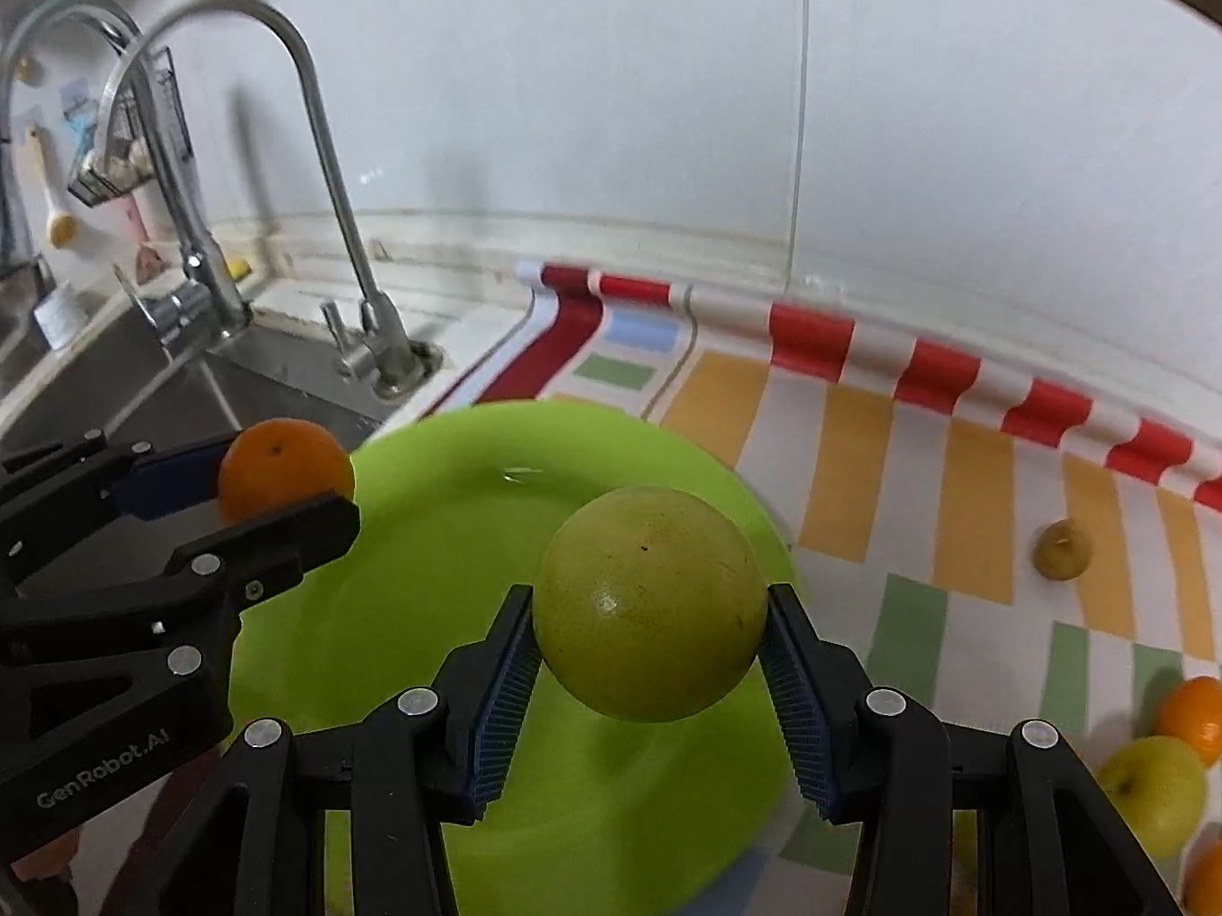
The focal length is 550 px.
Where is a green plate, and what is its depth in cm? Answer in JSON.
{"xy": [430, 576], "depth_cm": 19.9}
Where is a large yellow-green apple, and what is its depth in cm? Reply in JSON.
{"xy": [649, 612], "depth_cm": 9.1}
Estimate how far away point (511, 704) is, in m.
0.087
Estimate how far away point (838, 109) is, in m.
0.204
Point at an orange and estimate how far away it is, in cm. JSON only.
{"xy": [285, 468], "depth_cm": 12.3}
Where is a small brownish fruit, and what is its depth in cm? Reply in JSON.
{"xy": [1063, 550], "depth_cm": 17.5}
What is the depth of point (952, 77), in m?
0.169
